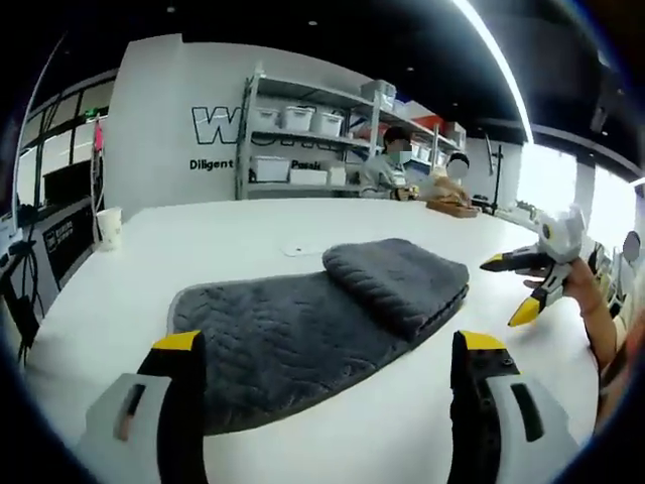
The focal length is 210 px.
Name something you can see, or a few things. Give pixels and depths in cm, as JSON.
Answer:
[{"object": "thick grey fluffy folded towel", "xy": [323, 313], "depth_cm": 22.3}]

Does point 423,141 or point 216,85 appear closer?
point 216,85

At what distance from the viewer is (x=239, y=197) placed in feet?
7.58

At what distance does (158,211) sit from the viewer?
63.2 centimetres

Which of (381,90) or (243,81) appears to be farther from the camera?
(381,90)

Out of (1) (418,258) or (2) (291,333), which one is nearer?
(2) (291,333)

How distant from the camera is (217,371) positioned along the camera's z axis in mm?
130

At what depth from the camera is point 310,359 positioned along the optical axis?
16.1 centimetres

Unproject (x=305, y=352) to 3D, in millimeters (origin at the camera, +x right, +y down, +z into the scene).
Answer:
(-18, 96, 167)

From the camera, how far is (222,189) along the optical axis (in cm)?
224.5

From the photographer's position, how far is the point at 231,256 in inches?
13.98

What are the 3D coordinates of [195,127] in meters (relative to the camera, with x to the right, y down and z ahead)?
(-1.483, -1.283, 1.819)

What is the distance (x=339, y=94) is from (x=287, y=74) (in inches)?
32.76

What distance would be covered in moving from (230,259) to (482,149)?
6.76 m

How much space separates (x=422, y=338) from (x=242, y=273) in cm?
26.1

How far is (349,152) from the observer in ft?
9.82

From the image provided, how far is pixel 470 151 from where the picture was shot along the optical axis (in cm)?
484.5

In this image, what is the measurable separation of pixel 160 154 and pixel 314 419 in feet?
8.62
